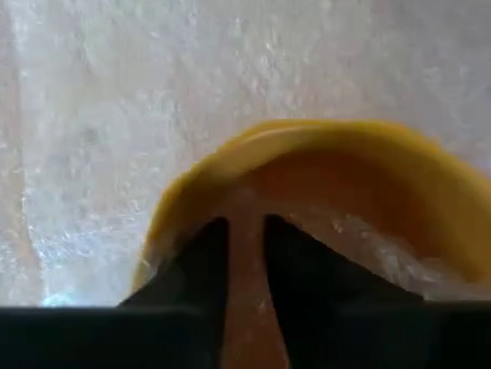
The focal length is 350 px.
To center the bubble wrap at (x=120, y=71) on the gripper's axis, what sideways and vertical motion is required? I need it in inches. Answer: The sideways and vertical offset from the gripper's axis to the bubble wrap at (x=120, y=71) is 2.5 inches left and 1.7 inches up.
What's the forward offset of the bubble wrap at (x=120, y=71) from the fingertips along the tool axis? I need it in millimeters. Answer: I'd say 98 millimeters.
